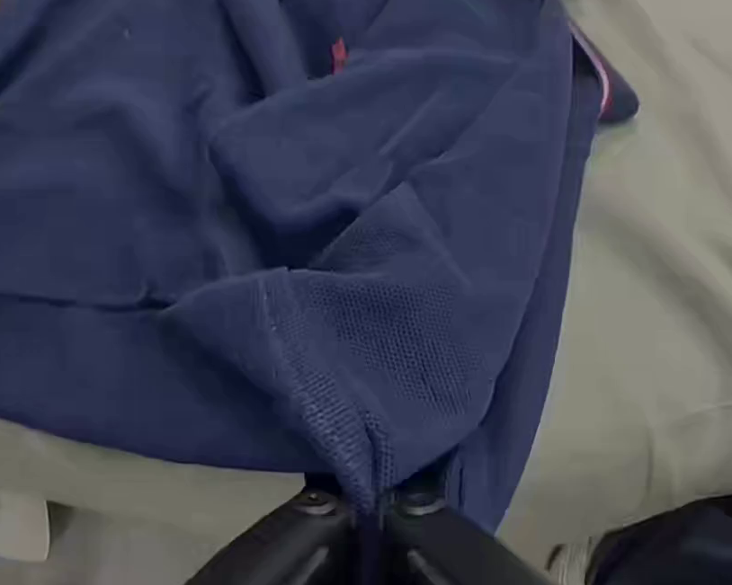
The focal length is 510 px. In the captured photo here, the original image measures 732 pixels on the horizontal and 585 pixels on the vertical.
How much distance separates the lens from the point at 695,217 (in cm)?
19.1

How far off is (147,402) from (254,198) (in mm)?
80

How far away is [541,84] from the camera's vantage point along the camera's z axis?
0.186 metres

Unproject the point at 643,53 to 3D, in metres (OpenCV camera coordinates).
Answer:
(0.162, -0.136, 0.248)

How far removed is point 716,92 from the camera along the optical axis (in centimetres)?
23.0

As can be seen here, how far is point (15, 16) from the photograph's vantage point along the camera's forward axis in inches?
11.48

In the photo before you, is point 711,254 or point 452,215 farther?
point 711,254

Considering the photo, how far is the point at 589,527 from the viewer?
176 millimetres

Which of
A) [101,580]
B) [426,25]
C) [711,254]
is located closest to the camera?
[711,254]

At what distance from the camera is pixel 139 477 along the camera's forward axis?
0.559 feet

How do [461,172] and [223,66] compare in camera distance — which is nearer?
[461,172]

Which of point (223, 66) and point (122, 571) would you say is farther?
point (122, 571)

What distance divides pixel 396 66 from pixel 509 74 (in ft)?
0.154

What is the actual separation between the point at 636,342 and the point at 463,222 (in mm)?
85

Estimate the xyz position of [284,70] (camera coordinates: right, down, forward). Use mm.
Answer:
(-38, -103, 222)

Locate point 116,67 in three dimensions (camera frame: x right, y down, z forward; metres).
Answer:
(-0.139, -0.123, 0.244)

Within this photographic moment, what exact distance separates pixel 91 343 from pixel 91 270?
1.31 inches

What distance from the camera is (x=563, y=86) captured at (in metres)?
0.189

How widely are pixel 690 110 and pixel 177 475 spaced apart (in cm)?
29.2

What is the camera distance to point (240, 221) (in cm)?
18.6

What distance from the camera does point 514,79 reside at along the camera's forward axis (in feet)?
0.618

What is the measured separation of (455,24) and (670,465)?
0.689 feet

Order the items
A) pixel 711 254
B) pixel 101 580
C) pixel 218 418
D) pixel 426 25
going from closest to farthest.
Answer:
pixel 218 418 → pixel 711 254 → pixel 426 25 → pixel 101 580
